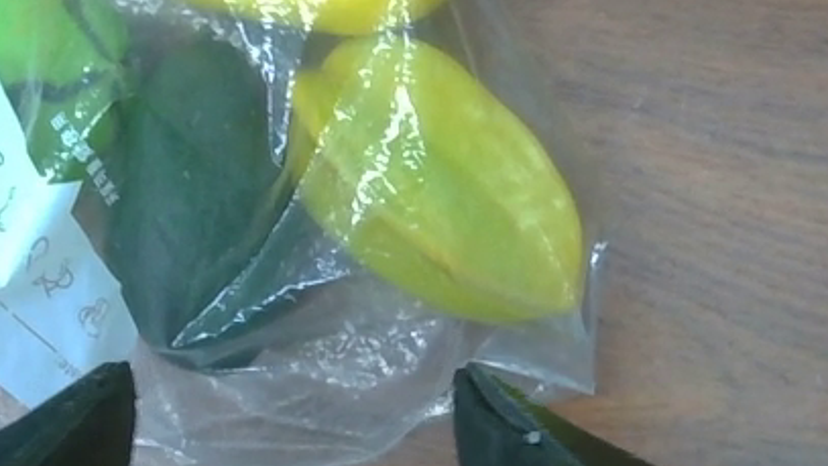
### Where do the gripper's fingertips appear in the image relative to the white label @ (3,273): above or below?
below

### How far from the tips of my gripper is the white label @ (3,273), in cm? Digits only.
7.6

